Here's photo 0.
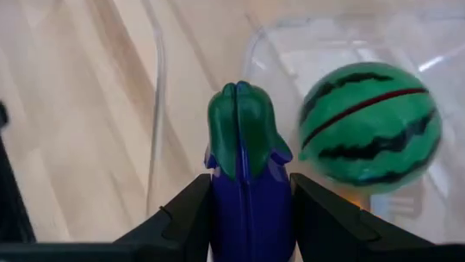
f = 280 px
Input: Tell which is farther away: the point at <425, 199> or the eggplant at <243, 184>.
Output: the point at <425, 199>
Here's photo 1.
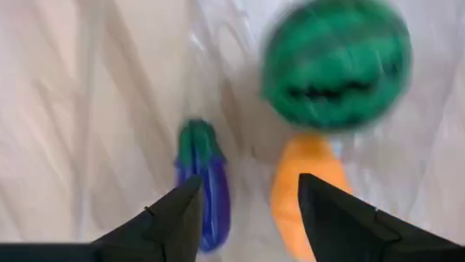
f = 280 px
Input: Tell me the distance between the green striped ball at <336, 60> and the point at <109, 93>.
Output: 5.1 in
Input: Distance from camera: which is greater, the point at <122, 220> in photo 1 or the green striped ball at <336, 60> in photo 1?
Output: the point at <122, 220> in photo 1
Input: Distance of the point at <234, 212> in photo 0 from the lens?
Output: 3.1 in
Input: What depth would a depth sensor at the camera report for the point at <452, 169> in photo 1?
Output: 6.2 in
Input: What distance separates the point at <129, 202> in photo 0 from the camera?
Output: 8.7 in
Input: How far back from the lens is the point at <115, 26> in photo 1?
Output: 6.3 in
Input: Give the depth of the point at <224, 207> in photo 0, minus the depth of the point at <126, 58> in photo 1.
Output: -3.2 in
